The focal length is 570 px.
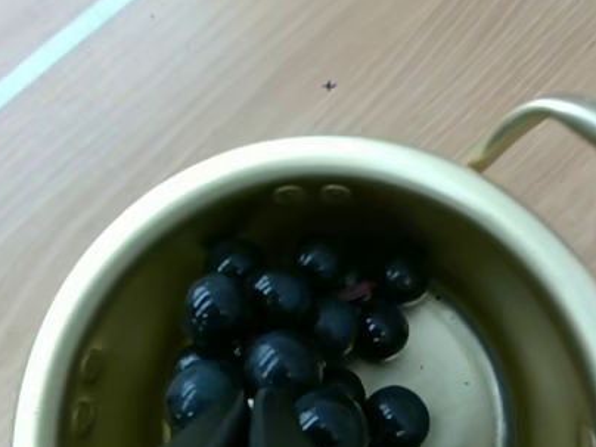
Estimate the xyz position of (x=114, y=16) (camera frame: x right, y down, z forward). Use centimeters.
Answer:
(-8.5, -9.6, 27.5)

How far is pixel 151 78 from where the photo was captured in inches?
10.34

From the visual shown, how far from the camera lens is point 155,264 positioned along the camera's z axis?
17.4cm

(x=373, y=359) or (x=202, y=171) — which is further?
(x=373, y=359)

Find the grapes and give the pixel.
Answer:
(314, 359)

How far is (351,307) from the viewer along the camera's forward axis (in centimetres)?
18.0

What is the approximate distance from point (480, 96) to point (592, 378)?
5.29 inches

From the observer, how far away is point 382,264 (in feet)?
0.633

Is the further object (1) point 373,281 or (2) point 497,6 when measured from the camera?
(2) point 497,6

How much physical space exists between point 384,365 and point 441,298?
3.3cm

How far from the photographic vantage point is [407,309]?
0.212 metres

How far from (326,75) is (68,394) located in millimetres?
162

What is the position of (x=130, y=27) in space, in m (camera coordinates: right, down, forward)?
(-0.077, -0.090, 0.272)

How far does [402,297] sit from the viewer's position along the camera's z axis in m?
0.196

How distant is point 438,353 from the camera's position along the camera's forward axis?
0.680 feet

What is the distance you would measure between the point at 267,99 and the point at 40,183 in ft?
0.352

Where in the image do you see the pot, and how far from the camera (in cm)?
(329, 195), 17.2 cm

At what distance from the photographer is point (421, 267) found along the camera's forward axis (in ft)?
0.638

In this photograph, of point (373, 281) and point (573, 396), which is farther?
point (373, 281)
